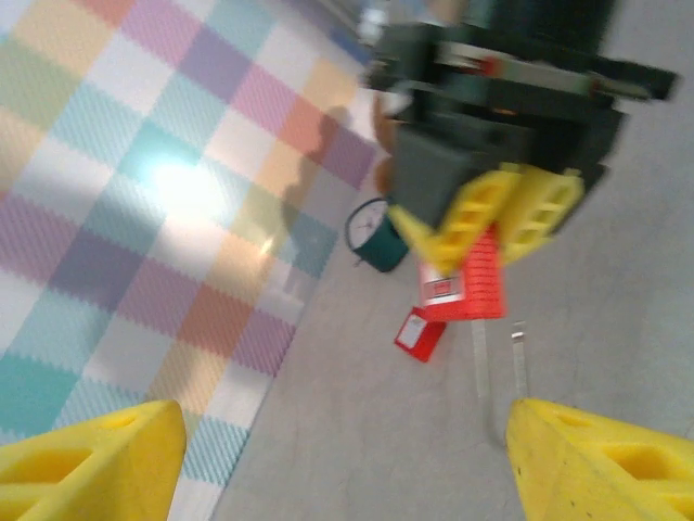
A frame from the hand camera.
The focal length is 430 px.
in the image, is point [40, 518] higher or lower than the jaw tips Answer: Point [40, 518] is lower in the image.
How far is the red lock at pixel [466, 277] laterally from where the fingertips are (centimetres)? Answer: 5.4 centimetres right to line up with the red lock at pixel [466, 277].
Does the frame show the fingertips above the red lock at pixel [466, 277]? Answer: No.
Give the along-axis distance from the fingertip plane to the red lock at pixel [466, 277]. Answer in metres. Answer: About 0.094 metres, forward only.
